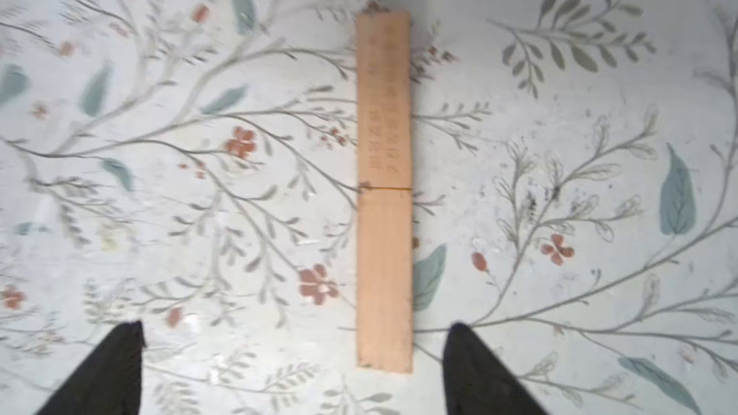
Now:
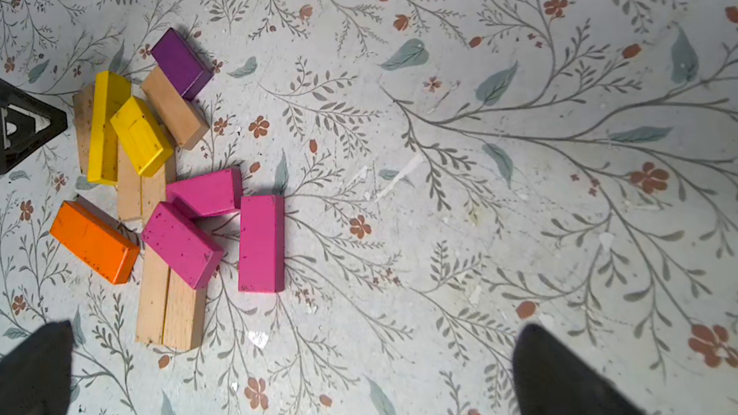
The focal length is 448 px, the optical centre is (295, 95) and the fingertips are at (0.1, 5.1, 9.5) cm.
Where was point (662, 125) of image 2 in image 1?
[240, 84]
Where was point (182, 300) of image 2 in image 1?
out of view
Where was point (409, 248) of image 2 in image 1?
[62, 300]
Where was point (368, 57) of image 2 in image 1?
out of view
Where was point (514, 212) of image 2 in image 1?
[143, 223]
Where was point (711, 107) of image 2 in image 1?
[273, 51]
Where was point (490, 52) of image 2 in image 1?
[82, 56]
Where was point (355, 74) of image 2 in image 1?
out of view
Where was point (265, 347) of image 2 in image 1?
out of view
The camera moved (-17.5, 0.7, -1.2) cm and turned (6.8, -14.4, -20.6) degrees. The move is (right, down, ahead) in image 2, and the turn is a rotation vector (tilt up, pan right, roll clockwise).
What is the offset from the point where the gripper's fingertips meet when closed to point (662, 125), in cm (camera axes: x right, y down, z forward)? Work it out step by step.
Match in image 1: (240, 84)
Lens distortion: small
Corrected for the turn = (240, 84) rotated by (-6.8, 14.4, 20.6) degrees = (349, 138)
Disparity in x = 349 - 662 = -313 px
Pixels from centre = 349 - 295 = 54 px
Depth = (focal length * move right - pixels from centre * move ahead) / disparity = (448 * (-17.5) - 54 * (-1.2)) / (-313) = (-7840 - (-64.8)) / (-313) = -7775.2 / (-313) = 24.8 cm
Right of the camera: about 20.5 cm
Down from the camera: about 1.6 cm
Offset = (right, down, depth) - fingertips = (20.5, 1.6, 24.8) - (0.1, 5.1, 9.5) = (20.4, -3.5, 15.3) cm
Would the fingertips close on that exact spot? no
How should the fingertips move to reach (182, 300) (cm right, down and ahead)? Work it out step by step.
Match in image 1: out of view, so can't triangulate
Depth by eye: about 32.0 cm
Right of the camera: about -8.0 cm
Down from the camera: about 13.7 cm
Offset = (right, down, depth) - fingertips = (-8.0, 13.7, 32.0) - (0.1, 5.1, 9.5) = (-8.1, 8.6, 22.5) cm
Would the fingertips close on that exact spot? no
